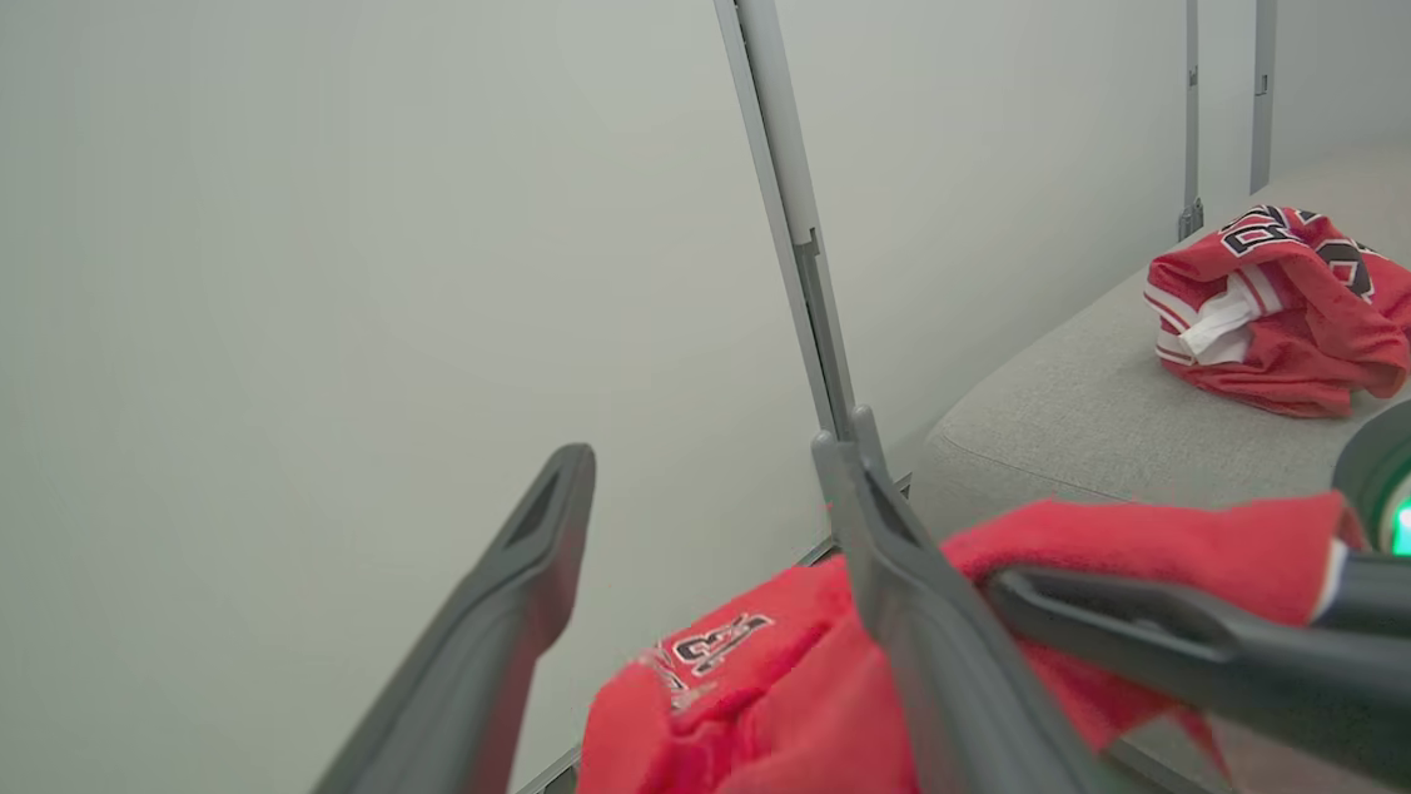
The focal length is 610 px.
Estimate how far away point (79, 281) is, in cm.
40.2
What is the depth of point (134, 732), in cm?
47.0
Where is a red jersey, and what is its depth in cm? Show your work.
Position in the image: (1290, 312)
Opposite edges: (1255, 406), (1318, 213)
Size in pixels = √((1318 − 1255)² + (406 − 213)²) = 203 px
Actual size ≈ 14.4 cm
Depth = focal length × actual size / size in pixels = 610 × 14.4 / 203 = 43.3 cm
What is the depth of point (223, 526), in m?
0.48
